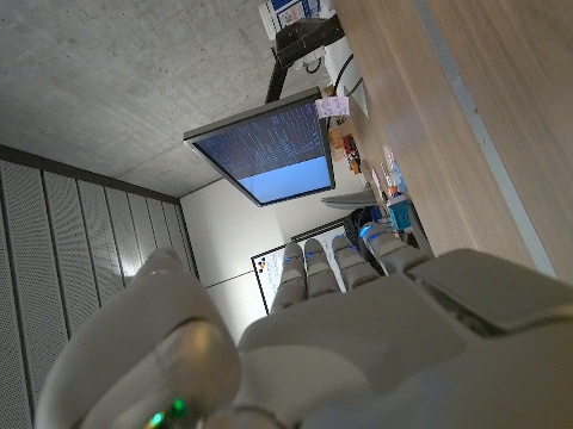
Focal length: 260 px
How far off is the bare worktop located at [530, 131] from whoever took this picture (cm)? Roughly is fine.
Around 19cm.
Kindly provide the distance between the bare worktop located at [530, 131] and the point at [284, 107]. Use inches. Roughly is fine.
They're about 21in apart.
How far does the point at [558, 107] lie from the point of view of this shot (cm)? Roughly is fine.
It's 17cm away.
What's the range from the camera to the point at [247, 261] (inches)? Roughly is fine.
That's 92in.
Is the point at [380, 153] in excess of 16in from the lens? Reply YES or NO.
YES
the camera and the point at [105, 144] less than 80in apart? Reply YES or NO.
YES
